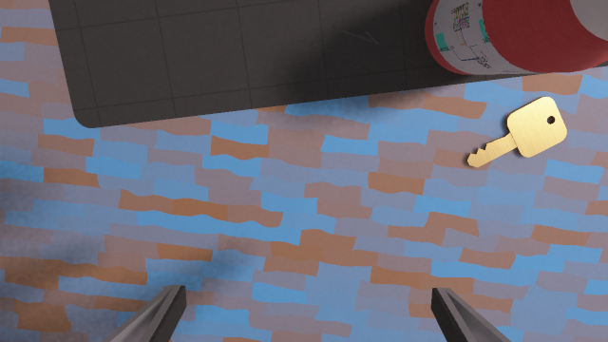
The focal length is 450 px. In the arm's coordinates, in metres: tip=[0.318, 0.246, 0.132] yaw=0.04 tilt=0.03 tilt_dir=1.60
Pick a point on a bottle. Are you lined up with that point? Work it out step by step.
Bottle: at (518, 35)
Where the gripper would land: (309, 194)
Offset right in the picture ~ 0.059 m
Offset up in the picture ~ 0.070 m
Picture right, in the arm's axes = (cos(yaw), sin(yaw)) = (cos(0.04), sin(0.04)) = (0.999, 0.040)
Picture up, in the arm's axes = (-sin(yaw), cos(yaw)) = (-0.040, 0.999)
Move = offset right * picture right + offset up * picture up = 0.059 * (0.999, 0.040) + 0.070 * (-0.040, 0.999) = (0.056, 0.072) m
Goal = tip + move = (0.318, 0.246) + (0.056, 0.072) = (0.374, 0.318) m
Distance to move = sqrt(0.056**2 + 0.072**2) = 0.091 m
Lined up (within 0.02 m)? 0.091 >= 0.02, so no
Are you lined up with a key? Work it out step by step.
Key: at (524, 132)
Where the gripper would land: (309, 194)
Offset right in the picture ~ 0.104 m
Offset up in the picture ~ 0.033 m
Picture right, in the arm's axes = (cos(yaw), sin(yaw)) = (cos(0.04), sin(0.04)) = (0.999, 0.040)
Picture up, in the arm's axes = (-sin(yaw), cos(yaw)) = (-0.040, 0.999)
Move = offset right * picture right + offset up * picture up = 0.104 * (0.999, 0.040) + 0.033 * (-0.040, 0.999) = (0.103, 0.037) m
Goal = tip + move = (0.318, 0.246) + (0.103, 0.037) = (0.421, 0.283) m
Distance to move = sqrt(0.103**2 + 0.037**2) = 0.109 m
Lined up (within 0.02 m)? 0.109 >= 0.02, so no
